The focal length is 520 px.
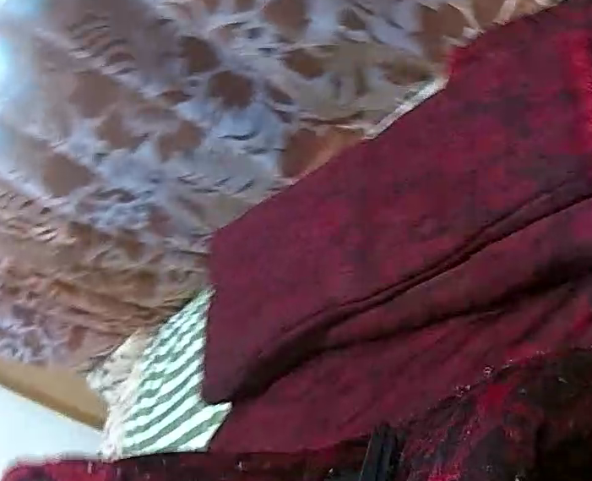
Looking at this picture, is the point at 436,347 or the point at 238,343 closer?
the point at 436,347

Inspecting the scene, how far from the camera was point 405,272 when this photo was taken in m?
0.250

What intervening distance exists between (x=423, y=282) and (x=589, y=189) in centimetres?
9.3

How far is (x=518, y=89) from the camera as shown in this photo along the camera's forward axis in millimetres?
224

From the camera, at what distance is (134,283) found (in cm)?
81.5

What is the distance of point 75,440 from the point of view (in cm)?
188.1

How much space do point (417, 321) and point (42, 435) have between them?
2024mm

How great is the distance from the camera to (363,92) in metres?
0.511

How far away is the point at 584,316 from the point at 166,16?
48.7cm

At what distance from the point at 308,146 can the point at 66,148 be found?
0.918ft

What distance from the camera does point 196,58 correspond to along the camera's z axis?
517 millimetres

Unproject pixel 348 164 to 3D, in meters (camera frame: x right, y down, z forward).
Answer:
(0.033, -0.050, 0.342)

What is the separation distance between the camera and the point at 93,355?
111.4 centimetres

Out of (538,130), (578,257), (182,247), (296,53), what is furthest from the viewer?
(182,247)

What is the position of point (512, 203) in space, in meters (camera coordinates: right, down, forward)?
(0.090, -0.017, 0.206)

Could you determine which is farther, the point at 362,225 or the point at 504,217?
the point at 362,225

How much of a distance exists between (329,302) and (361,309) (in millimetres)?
24

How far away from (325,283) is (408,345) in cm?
6.9

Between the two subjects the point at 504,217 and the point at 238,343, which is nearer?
the point at 504,217

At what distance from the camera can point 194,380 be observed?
612mm

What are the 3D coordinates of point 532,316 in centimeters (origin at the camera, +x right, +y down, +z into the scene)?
(9.4, 3.0, 19.2)

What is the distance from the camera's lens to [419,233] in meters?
0.251

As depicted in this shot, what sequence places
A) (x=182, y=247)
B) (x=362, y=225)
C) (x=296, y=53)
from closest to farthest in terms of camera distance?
1. (x=362, y=225)
2. (x=296, y=53)
3. (x=182, y=247)
